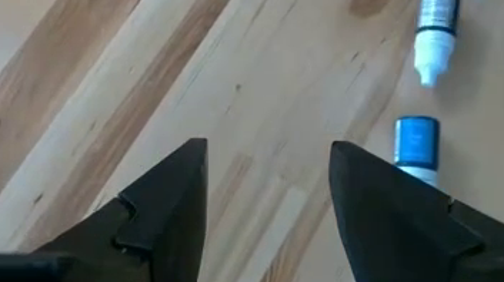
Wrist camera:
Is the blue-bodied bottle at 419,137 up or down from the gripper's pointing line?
For pointing at the blue-bodied bottle at 419,137, the required vertical shift in the tool frame is down.
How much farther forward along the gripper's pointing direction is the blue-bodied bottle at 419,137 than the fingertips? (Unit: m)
Roughly 0.091 m ahead of the tips.
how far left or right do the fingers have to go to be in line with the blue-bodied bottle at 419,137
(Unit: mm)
73 mm right to line up with the blue-bodied bottle at 419,137.
